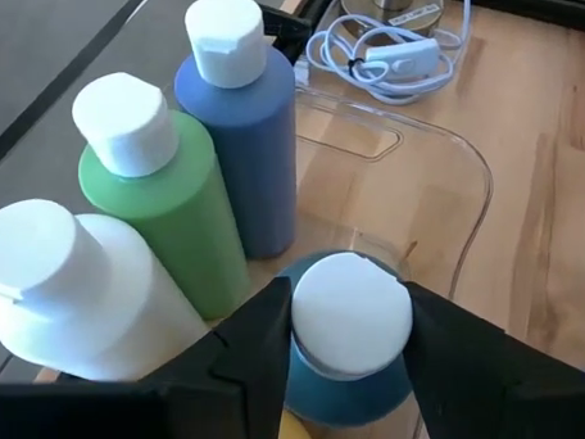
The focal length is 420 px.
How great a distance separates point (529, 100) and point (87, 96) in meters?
0.353

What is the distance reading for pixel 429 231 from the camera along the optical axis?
0.293 metres

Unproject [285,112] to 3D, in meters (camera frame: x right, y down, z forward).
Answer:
(-0.003, -0.044, 0.172)

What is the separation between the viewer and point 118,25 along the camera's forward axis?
1740 mm

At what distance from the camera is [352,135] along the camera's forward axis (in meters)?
0.335

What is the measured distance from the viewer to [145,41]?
1675 mm

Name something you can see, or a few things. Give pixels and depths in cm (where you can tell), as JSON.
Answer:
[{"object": "green bottle", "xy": [169, 202], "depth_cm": 14.6}, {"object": "teal bottle", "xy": [343, 370], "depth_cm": 8.7}, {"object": "white bottle", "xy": [86, 297], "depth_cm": 11.9}, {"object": "blue-purple bottle", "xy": [246, 136], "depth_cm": 16.7}, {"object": "clear plastic bin", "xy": [458, 157]}]

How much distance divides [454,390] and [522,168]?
29.7 cm

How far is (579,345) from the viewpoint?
0.253m

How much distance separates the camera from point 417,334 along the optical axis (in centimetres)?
8.8

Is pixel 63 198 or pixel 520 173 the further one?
pixel 63 198

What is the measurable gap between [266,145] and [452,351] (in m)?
0.125

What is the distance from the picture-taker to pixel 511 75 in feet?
1.200

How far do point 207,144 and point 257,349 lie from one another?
0.104 m

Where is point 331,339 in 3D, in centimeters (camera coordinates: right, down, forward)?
(0.9, 2.6, 8.9)

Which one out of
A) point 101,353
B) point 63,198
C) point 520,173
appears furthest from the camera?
point 63,198

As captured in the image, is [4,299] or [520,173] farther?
[520,173]

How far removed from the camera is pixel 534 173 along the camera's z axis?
315mm
